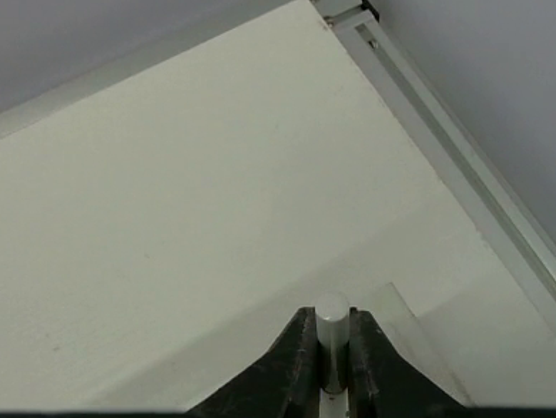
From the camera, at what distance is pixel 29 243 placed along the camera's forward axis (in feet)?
1.27

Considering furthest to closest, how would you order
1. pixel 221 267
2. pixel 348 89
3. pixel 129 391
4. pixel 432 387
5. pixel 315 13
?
pixel 315 13 > pixel 348 89 > pixel 221 267 > pixel 129 391 > pixel 432 387

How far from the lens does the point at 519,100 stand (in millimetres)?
363

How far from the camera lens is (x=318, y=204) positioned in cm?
38.0

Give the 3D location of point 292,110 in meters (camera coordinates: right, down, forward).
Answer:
(0.012, -0.071, 0.412)

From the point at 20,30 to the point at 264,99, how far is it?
17.1cm

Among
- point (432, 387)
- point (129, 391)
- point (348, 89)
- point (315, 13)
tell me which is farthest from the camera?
point (315, 13)

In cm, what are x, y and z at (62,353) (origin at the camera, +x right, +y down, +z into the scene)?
(-13.3, 8.9, 35.6)

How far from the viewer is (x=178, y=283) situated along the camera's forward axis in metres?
0.37

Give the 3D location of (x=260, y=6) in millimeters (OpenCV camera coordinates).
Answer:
(-13, -163, 467)

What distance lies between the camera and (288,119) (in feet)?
1.34

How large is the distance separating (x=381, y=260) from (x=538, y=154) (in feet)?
0.43

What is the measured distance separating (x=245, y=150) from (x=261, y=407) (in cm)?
32.9

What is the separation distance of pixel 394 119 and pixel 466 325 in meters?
0.16

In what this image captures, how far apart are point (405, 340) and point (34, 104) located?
35.1 cm

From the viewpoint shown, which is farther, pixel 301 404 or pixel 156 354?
pixel 156 354

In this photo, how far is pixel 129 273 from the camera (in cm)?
37.3

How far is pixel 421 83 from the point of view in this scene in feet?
1.43

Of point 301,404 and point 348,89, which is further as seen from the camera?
point 348,89

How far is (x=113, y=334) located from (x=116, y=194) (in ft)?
0.32

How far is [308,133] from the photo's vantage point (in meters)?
0.40

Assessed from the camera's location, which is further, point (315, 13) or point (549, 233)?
point (315, 13)

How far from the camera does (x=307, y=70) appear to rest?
16.75 inches
